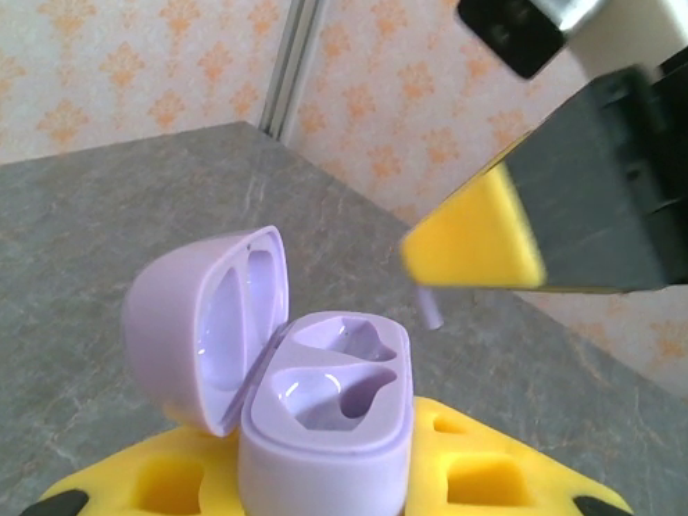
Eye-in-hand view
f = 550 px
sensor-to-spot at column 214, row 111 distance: 0.77 m
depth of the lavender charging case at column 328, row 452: 0.06 m
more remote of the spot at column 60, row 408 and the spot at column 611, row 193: The spot at column 60, row 408
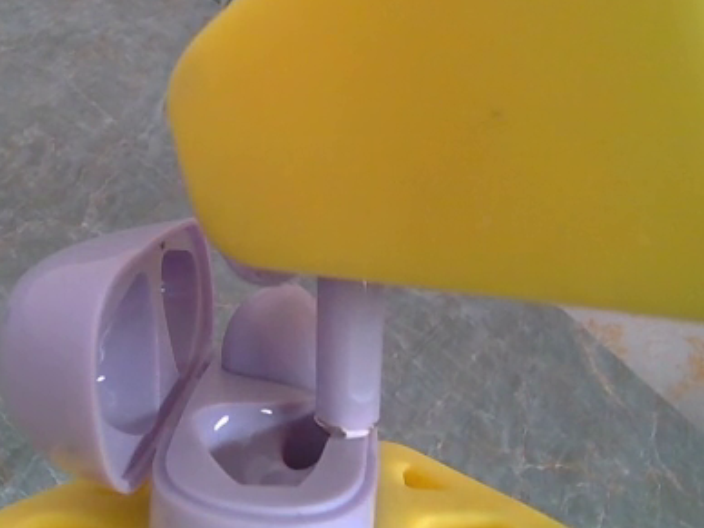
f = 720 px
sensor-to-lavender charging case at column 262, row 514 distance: 0.06 m
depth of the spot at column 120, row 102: 0.52 m
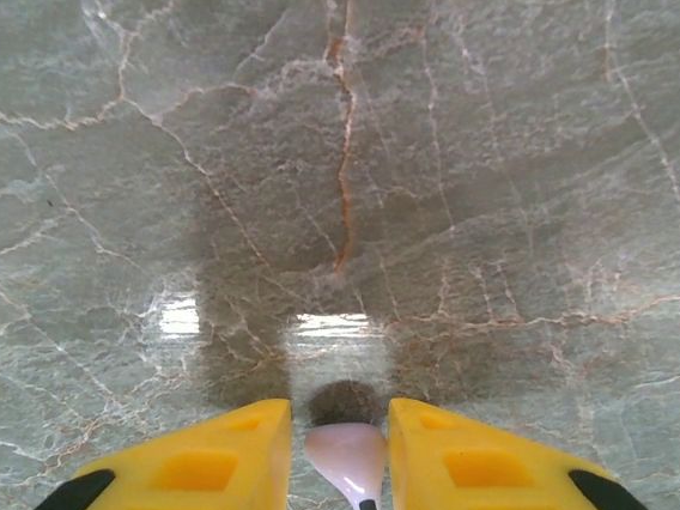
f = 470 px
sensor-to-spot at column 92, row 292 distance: 0.08 m
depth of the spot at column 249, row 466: 0.07 m
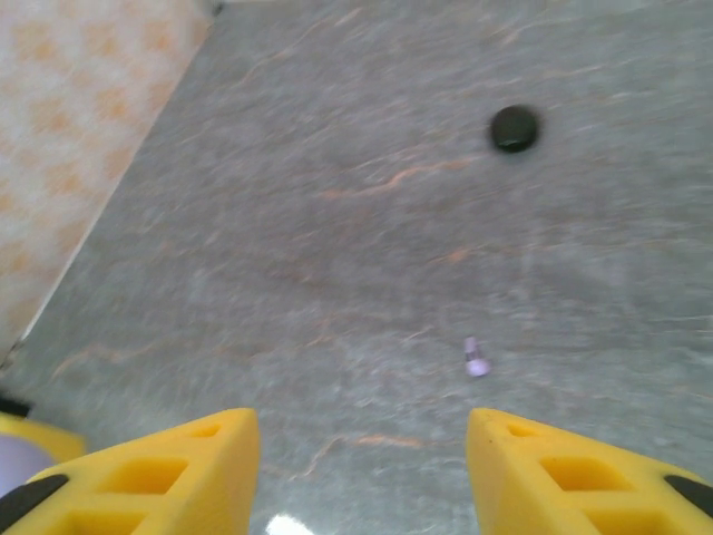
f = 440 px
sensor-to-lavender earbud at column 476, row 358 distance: 0.35 m
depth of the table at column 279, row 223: 0.50 m
